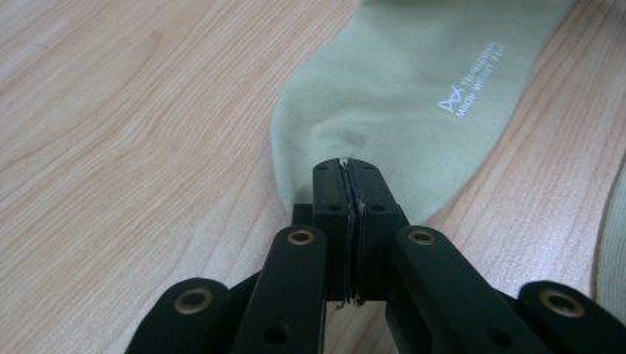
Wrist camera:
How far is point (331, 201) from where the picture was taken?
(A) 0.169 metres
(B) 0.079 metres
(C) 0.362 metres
(B) 0.079 metres
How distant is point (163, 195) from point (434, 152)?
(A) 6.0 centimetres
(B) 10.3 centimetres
(B) 10.3 centimetres
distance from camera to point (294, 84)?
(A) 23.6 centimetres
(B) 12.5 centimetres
(B) 12.5 centimetres
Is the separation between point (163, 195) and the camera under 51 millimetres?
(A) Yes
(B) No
(B) No
